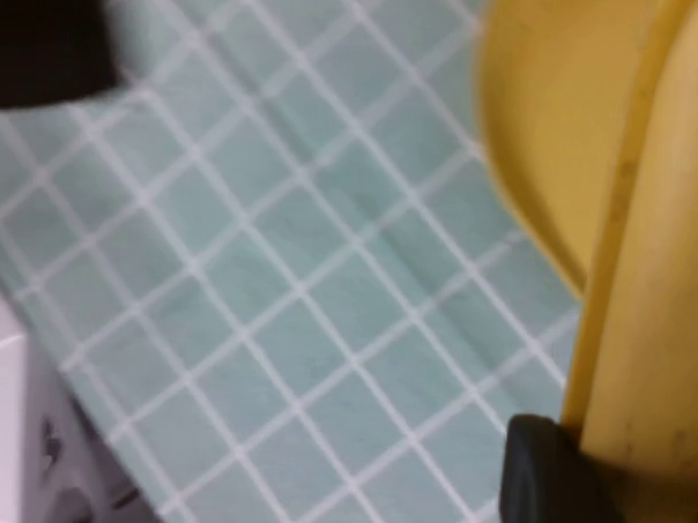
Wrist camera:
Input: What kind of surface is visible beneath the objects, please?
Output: A tiled or grid-patterned surface
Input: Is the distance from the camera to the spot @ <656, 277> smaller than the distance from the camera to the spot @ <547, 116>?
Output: yes
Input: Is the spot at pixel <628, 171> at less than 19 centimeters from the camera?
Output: yes
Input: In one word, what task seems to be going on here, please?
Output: Unclear
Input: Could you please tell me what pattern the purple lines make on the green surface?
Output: A grid, but the lines are white.
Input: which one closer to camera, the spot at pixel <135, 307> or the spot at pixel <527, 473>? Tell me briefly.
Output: The spot at pixel <527, 473> is in front.
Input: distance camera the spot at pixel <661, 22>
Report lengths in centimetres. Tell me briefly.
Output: Its depth is about 8.4 centimeters.
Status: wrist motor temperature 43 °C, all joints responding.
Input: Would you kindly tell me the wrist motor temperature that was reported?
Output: The reported wrist motor temperature is 43 °C.
